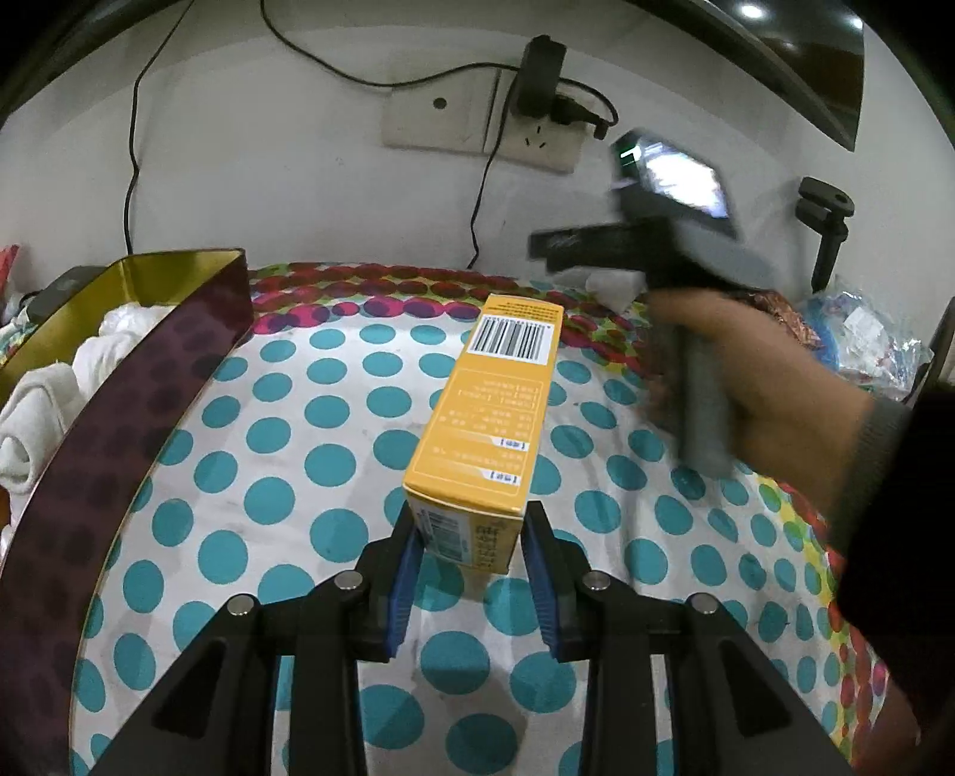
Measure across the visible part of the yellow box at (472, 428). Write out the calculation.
Actual span ≈ 2.9 cm
Endpoints: (429, 419), (539, 443)
Span in the image = √((539 - 429)² + (443 - 419)²) = 113 px
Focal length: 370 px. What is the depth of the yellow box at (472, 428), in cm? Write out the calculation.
Distance from the camera = focal length · actual span / span in the image = 370 · 2.9 / 113 = 9.5 cm
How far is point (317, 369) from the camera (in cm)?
20.5
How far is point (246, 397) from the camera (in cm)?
17.9
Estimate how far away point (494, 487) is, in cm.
8.2
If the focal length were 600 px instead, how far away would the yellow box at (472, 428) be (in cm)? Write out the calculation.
Distance from the camera = focal length · actual span / span in the image = 600 · 2.9 / 113 = 15.4 cm
